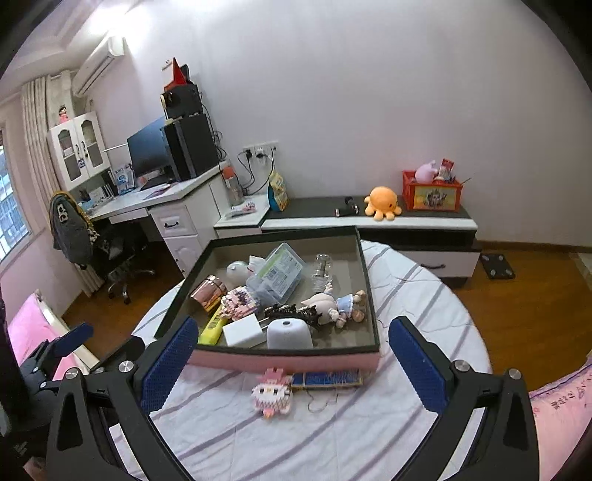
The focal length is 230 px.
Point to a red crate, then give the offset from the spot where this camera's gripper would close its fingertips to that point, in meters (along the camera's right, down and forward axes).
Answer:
[431, 192], offset (0.728, -0.355, 0.873)

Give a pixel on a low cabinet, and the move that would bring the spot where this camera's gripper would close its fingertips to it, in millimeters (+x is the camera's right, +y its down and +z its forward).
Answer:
[370, 222], offset (379, -188, 924)

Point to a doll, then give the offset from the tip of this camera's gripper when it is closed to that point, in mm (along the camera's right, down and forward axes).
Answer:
(339, 305), offset (59, 29, 152)

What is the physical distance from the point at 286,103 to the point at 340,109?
1.003ft

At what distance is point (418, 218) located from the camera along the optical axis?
1016 mm

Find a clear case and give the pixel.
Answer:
(278, 274)

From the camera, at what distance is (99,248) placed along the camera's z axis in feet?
4.155

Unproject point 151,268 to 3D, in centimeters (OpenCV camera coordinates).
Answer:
(-122.3, 12.6, 172.0)

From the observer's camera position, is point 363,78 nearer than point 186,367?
No

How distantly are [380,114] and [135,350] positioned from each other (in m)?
1.363

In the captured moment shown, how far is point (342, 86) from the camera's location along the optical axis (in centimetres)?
97.7

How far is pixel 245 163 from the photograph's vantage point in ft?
4.546

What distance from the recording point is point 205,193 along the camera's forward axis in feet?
3.954

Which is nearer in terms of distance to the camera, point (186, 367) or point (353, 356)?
point (353, 356)

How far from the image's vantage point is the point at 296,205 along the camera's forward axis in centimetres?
135.9

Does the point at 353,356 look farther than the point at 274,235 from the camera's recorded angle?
No

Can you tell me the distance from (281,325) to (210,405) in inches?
5.43

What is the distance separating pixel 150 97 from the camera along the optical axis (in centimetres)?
118.5

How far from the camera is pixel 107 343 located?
1.163 m

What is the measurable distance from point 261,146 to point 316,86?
50.6cm

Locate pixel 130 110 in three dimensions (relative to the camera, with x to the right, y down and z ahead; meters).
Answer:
(-1.364, -1.215, 1.271)
